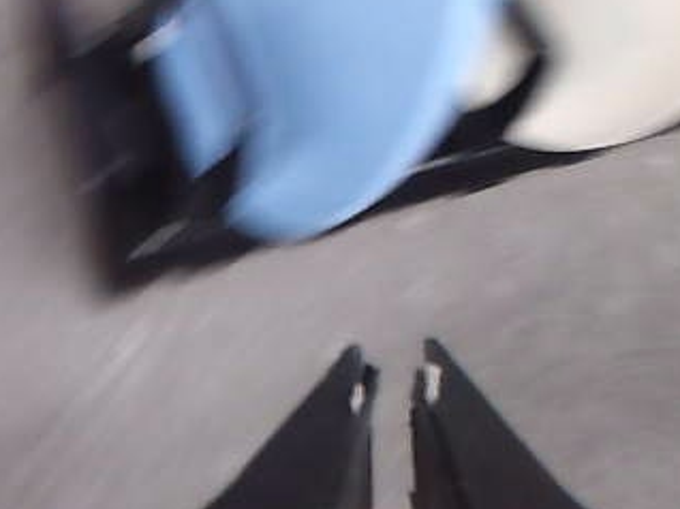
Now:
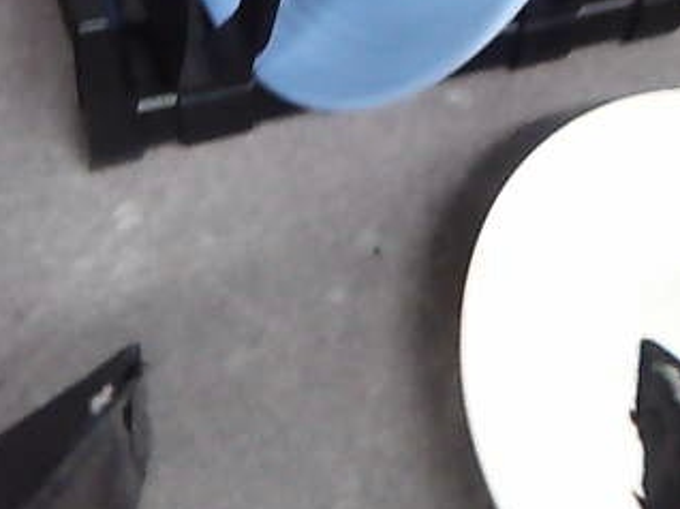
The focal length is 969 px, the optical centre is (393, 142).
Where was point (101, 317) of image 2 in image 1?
[106, 437]
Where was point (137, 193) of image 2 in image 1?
[136, 328]
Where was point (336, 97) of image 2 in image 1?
[295, 230]
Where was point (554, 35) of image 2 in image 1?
[489, 167]
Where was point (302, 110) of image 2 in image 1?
[275, 247]
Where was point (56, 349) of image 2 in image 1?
[68, 467]
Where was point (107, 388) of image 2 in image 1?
on the gripper
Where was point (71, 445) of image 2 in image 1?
on the gripper
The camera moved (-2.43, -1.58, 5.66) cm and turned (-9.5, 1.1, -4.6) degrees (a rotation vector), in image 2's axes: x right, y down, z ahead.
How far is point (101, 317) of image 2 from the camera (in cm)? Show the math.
In image 1: (106, 437)
Lens distortion: small
With the camera's turn undone = (106, 437) rotated by (9.5, -1.1, 4.6) degrees = (80, 246)
Disparity in y = 246 - 317 = -71 px
Pixels from centre = 246 - 142 = 104 px
Depth = (focal length * move down - pixels from centre * move ahead) / disparity = (969 * (-1.58) - 104 * 5.66) / (-71) = (-1531.02 - 588.64) / (-71) = -2119.66 / (-71) = 29.9 cm
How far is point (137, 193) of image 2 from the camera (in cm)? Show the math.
In image 1: (136, 328)
Lens distortion: small
With the camera's turn undone = (136, 328) rotated by (9.5, -1.1, 4.6) degrees = (113, 144)
Disparity in y = 144 - 193 = -49 px
Pixels from centre = 144 - 142 = 2 px
Depth = (focal length * move down - pixels from centre * move ahead) / disparity = (969 * (-1.58) - 2 * 5.66) / (-49) = (-1531.02 - 11.32) / (-49) = -1542.34 / (-49) = 31.5 cm
